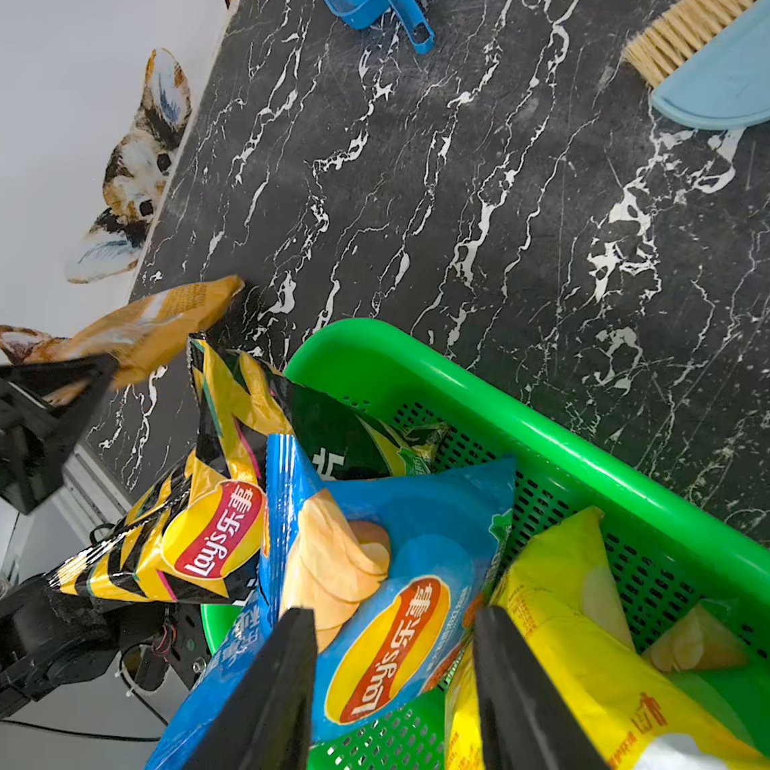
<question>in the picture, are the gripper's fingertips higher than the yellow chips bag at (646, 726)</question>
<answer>Yes.</answer>
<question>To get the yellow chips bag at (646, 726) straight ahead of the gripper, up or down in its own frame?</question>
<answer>Down.</answer>
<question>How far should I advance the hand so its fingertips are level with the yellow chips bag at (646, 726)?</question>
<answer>Around 1.9 centimetres.</answer>
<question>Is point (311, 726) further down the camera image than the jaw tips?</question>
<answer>Yes.</answer>
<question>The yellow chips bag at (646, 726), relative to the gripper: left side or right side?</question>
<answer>Right.</answer>
